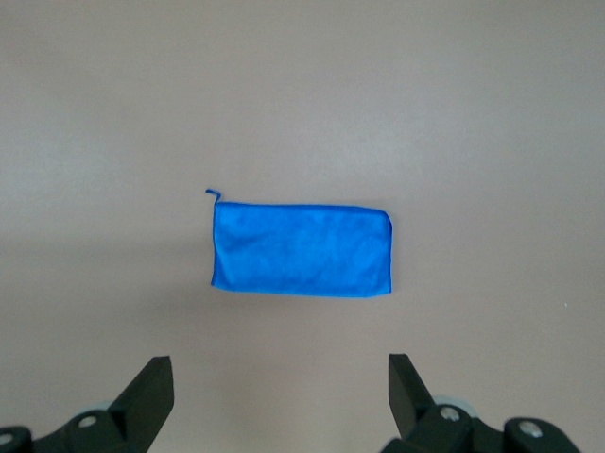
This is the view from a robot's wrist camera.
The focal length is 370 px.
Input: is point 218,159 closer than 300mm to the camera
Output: no
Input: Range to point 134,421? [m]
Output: 0.118m, roughly.
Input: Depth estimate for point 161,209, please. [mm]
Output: Somewhere near 627mm.
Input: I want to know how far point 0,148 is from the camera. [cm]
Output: Close to 62.2cm.
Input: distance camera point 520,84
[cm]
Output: Close to 58.5cm.
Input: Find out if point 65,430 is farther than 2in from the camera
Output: yes
